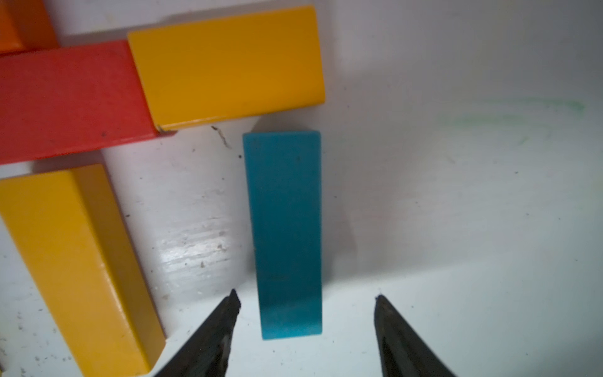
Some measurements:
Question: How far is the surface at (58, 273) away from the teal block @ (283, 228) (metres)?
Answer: 0.090

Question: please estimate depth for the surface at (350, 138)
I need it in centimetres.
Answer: 9.6

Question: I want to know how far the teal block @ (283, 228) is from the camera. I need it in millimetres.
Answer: 86

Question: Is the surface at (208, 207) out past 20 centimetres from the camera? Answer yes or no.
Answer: No.

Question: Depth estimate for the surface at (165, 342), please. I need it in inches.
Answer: 4.4

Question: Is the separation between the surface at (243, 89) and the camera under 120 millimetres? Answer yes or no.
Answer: Yes.

